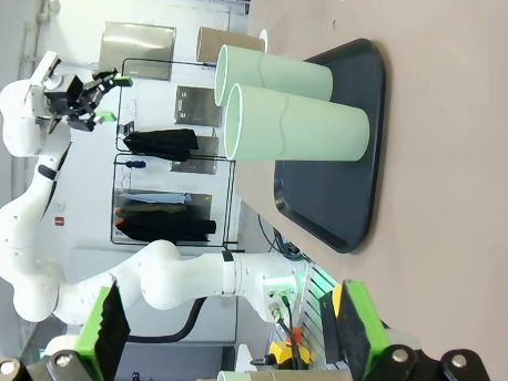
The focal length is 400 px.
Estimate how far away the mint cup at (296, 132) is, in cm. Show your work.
True size ~ 7.2 cm
Edge pixels: (296, 159), (297, 95)
Apparent size = sqrt((297 - 296)**2 + (159 - 95)**2) = 64 px
Depth = focal length * true size / apparent size = 400 * 7.2 / 64 = 45.0 cm
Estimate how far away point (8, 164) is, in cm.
363.4
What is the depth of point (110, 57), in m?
4.158
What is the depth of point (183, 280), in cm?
90.9
